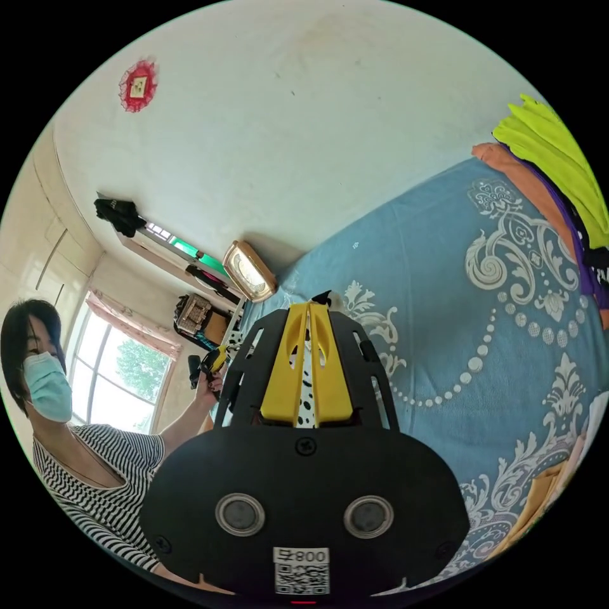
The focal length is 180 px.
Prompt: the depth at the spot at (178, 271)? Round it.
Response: ~1.87 metres

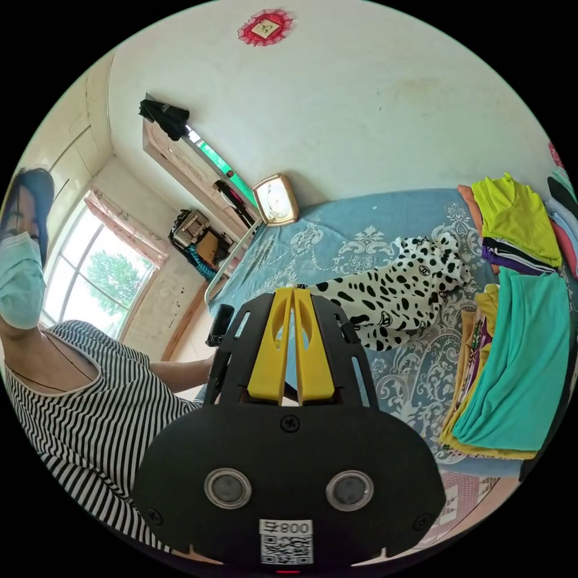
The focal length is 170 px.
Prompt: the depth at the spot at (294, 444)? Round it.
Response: ~0.04 metres

